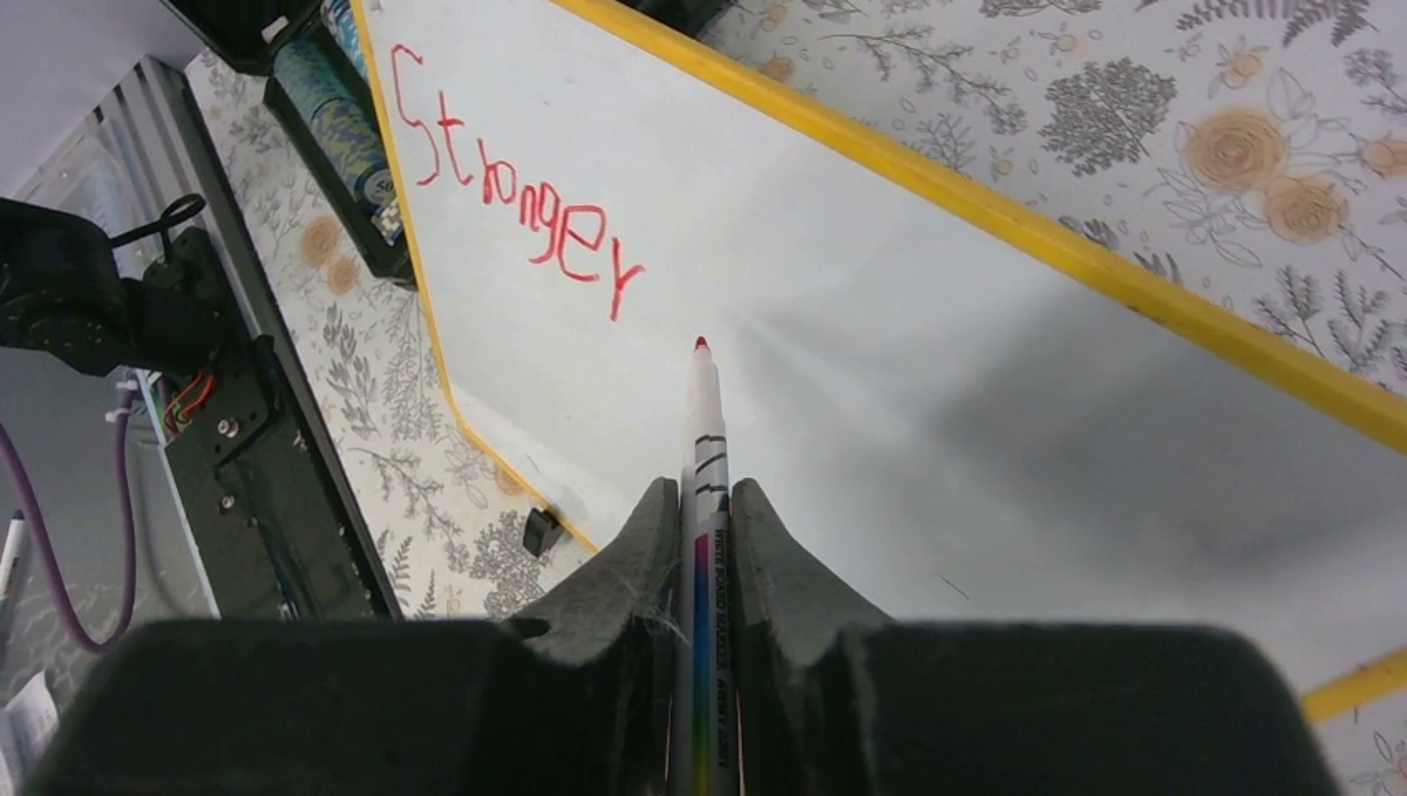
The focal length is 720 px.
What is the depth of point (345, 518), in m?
0.486
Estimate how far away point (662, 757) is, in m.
0.091
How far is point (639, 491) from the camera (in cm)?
31.1
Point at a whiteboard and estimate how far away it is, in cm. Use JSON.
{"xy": [1022, 463], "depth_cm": 16.7}
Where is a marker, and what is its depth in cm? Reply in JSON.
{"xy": [705, 703], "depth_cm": 10.4}
